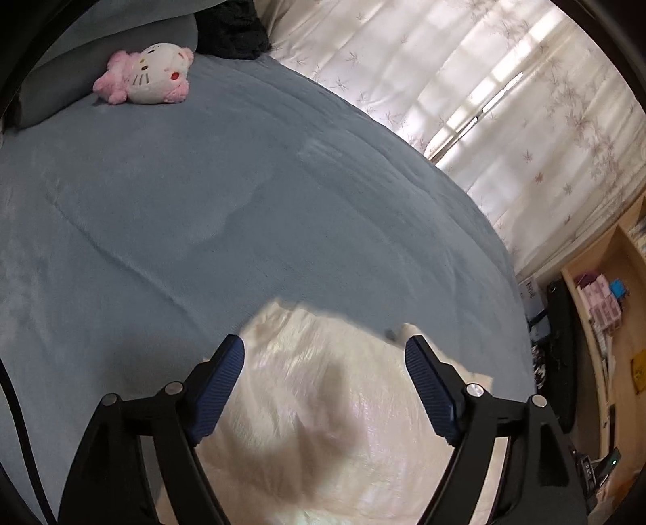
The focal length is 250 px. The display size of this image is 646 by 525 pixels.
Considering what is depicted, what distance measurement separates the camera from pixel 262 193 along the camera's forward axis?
371 millimetres

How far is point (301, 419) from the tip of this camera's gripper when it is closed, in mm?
139

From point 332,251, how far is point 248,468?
0.312 metres

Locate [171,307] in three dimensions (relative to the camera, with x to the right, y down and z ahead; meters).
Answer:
(-0.157, 0.035, 0.225)

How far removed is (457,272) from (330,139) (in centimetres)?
47.1

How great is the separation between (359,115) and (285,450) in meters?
1.082

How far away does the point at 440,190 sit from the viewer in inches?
33.01

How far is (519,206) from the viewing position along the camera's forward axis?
0.955 meters

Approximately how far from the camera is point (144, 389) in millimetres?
168

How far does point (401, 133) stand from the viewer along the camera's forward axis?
100.0 centimetres

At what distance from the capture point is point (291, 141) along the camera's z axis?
48.9cm

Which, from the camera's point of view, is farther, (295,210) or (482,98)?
(482,98)

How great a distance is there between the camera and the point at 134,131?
29.3 centimetres

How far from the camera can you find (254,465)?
0.173m

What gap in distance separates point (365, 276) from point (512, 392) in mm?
541

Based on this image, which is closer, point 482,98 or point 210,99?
point 210,99

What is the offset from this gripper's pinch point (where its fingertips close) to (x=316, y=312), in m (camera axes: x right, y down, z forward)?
(-0.008, 0.013, 0.179)

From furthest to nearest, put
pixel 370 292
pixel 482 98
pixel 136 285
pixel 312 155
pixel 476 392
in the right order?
pixel 482 98, pixel 312 155, pixel 370 292, pixel 136 285, pixel 476 392

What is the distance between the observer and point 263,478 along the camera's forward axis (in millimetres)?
169

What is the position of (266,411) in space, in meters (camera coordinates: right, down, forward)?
(-0.053, 0.131, 0.208)

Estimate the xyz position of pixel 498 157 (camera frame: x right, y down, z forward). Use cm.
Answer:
(81.5, -54.2, 86.1)

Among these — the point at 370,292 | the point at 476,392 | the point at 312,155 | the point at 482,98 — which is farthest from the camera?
the point at 482,98

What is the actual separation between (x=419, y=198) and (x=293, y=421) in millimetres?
655

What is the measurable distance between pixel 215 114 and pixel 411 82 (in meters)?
0.874

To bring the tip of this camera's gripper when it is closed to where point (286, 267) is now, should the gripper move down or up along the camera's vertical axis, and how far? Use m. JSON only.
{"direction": "up", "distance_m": 0.043}

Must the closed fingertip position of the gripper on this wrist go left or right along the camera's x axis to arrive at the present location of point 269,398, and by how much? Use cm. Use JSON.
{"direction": "left", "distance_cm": 5.1}

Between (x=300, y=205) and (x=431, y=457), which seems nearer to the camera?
(x=431, y=457)
